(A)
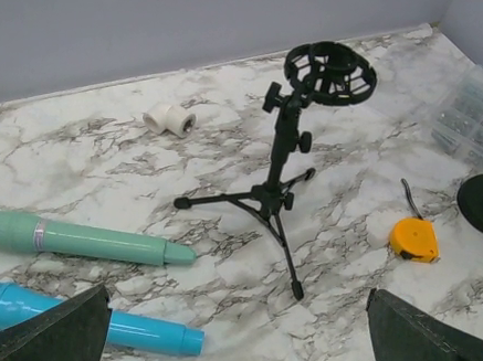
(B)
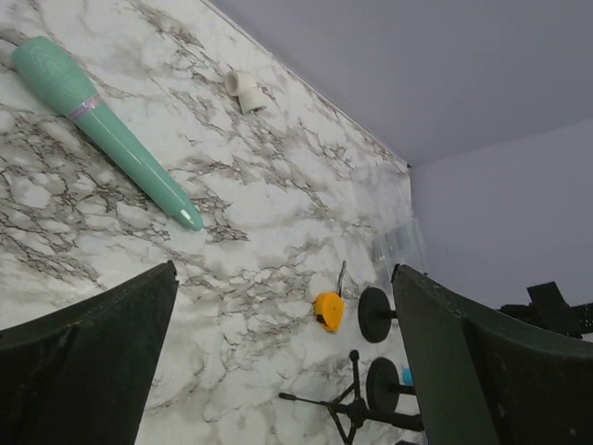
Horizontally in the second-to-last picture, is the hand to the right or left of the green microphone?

right

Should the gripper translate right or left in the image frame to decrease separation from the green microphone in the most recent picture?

left

